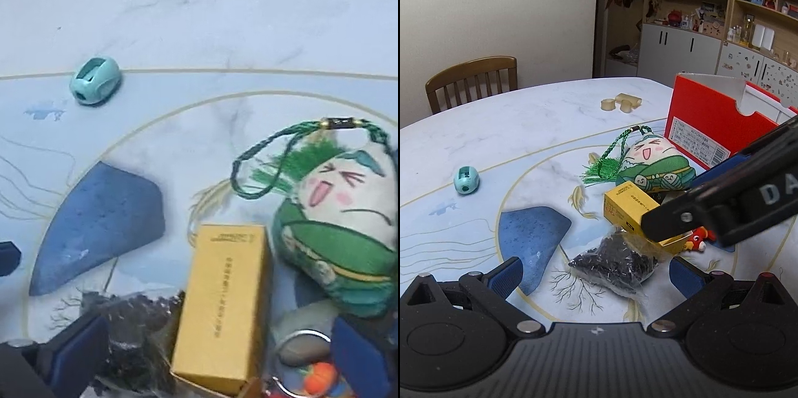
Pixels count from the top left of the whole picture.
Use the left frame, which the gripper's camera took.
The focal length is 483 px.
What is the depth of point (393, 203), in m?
0.179
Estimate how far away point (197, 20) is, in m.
0.363
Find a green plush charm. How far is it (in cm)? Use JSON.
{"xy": [338, 233], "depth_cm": 18.1}
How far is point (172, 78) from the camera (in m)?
0.328
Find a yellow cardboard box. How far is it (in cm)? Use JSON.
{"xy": [225, 301], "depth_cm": 19.5}
